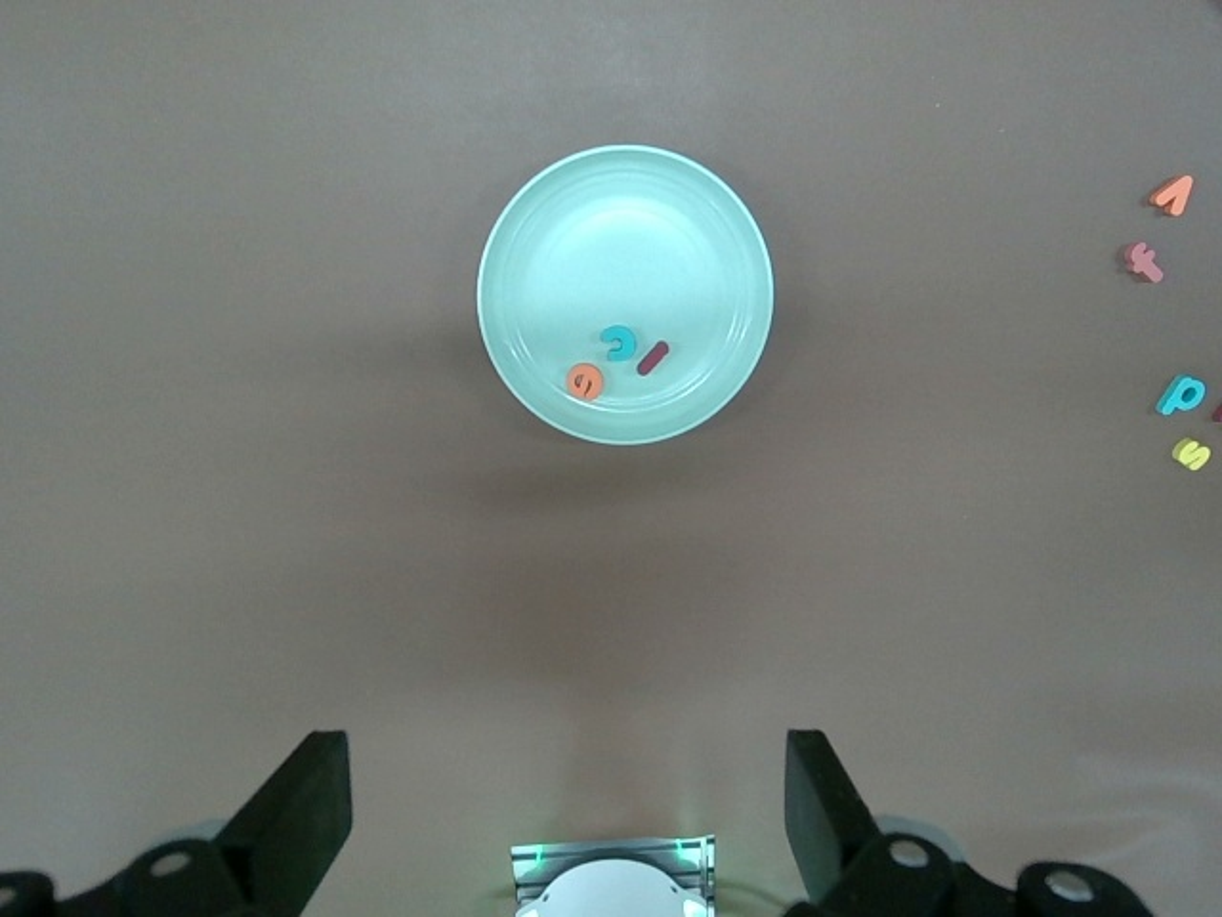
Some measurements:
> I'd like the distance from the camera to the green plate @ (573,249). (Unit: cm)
49.9 cm
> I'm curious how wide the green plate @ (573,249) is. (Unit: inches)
7.8 in
